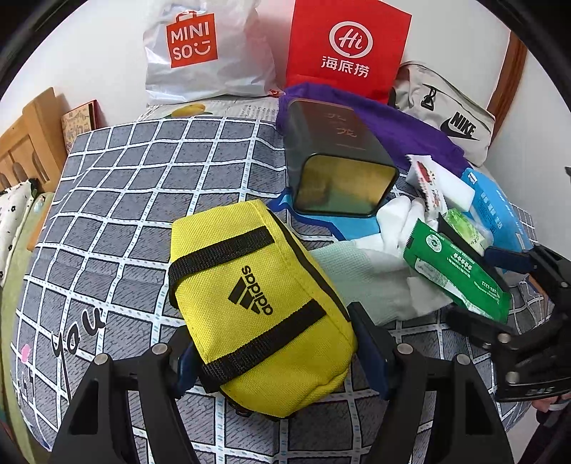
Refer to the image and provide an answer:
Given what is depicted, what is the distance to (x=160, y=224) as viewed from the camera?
160mm

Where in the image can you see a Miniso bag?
(200, 50)

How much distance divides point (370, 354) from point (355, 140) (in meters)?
0.151

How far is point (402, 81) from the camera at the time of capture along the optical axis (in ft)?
1.123

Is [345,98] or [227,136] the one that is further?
[345,98]

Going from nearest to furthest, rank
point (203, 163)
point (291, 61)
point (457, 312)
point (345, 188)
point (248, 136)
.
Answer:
point (457, 312)
point (345, 188)
point (203, 163)
point (248, 136)
point (291, 61)

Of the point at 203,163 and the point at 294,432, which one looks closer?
the point at 294,432

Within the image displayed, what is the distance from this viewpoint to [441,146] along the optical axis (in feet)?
1.082

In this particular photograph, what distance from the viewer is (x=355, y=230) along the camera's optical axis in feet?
0.595

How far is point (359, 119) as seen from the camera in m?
0.188

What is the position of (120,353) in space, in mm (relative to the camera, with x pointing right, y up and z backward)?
(-101, -66, -97)

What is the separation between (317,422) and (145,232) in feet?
0.594

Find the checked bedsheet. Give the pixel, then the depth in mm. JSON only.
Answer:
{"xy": [136, 186], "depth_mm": 181}

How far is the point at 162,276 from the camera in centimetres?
13.3

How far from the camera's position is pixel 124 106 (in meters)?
0.409

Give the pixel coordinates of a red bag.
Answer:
(346,46)

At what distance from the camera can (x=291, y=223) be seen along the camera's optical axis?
17.2 centimetres

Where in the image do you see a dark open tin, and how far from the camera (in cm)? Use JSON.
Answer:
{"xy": [335, 161], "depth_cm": 14.1}

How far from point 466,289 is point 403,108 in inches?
18.04

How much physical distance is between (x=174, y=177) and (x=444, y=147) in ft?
1.587

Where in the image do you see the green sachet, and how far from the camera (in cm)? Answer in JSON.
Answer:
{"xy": [460, 275], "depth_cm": 13.0}

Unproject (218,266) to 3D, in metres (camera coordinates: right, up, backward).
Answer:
(-0.029, -0.008, -0.098)
